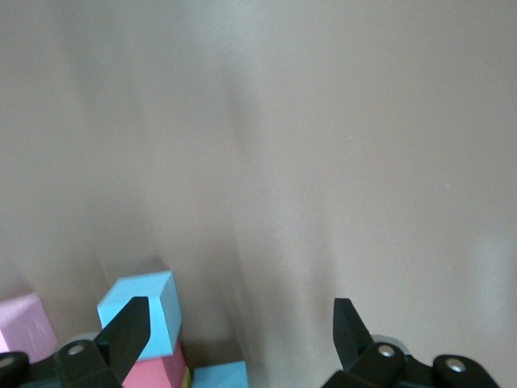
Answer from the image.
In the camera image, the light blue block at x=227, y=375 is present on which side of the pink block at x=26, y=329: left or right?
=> Right
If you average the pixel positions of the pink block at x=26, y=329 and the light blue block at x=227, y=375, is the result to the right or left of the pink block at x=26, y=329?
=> Right
